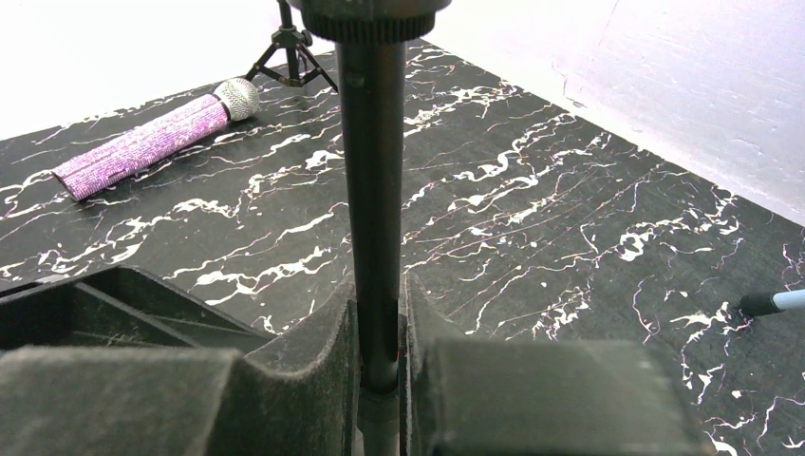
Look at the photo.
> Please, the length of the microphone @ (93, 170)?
9.1 inches
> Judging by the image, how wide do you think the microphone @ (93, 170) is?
1.6 inches
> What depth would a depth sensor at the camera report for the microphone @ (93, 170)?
16.2 inches
